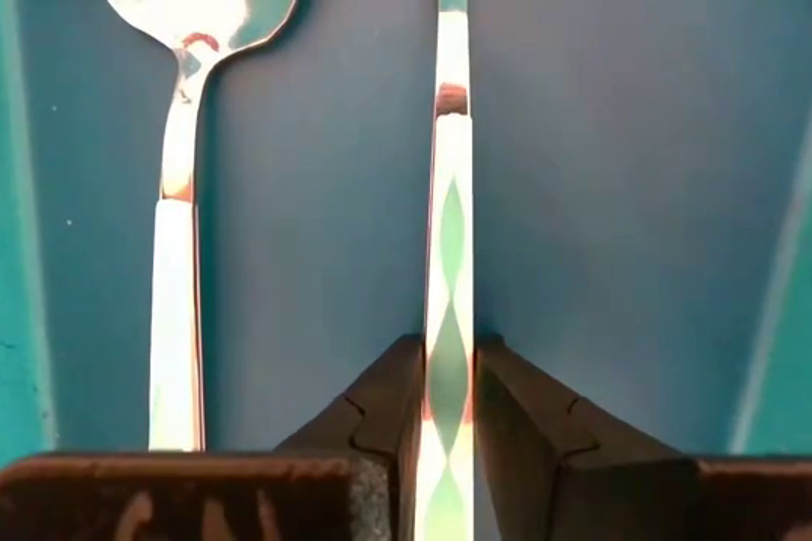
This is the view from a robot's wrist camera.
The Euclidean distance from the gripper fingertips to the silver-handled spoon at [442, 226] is 1.2 inches.
